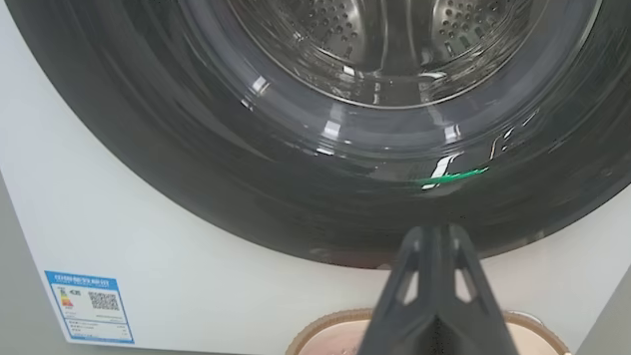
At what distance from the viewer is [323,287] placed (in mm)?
521

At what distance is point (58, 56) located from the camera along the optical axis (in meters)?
0.358

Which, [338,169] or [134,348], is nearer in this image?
[338,169]

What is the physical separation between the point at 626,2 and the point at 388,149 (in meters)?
0.214

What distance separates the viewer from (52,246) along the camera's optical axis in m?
0.529

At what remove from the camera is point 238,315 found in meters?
0.565

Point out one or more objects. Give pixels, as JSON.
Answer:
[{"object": "perforated steel drum", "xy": [385, 1]}]

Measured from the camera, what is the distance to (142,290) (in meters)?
0.555

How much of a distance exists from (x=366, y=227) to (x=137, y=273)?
252mm

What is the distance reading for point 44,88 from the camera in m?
0.416

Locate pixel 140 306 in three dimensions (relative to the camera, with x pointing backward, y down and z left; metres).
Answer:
(-0.573, 0.135, 0.178)

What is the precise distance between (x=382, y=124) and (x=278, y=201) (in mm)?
108

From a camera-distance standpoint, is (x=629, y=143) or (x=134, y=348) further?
(x=134, y=348)

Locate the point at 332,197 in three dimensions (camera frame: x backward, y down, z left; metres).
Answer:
(-0.412, 0.017, -0.015)

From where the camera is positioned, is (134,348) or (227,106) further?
(134,348)

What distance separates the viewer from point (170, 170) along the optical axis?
1.313ft

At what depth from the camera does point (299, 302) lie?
0.539 metres

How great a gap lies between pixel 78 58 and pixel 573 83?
341mm
